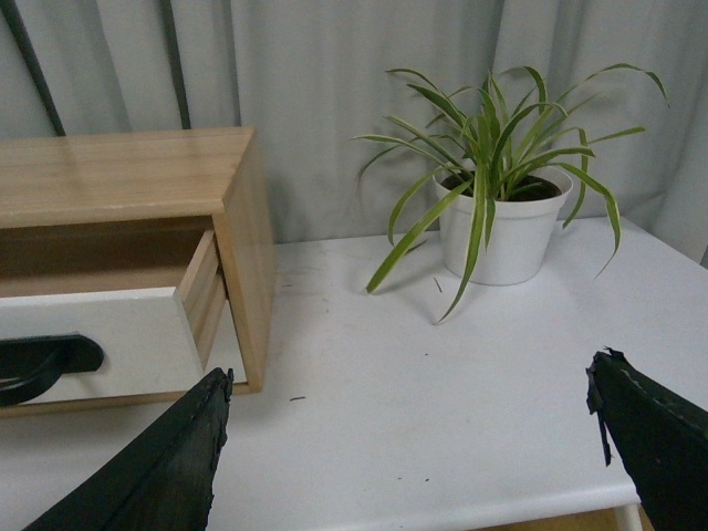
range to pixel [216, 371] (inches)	3.8
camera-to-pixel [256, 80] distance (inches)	22.8
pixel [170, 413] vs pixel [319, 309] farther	pixel [319, 309]
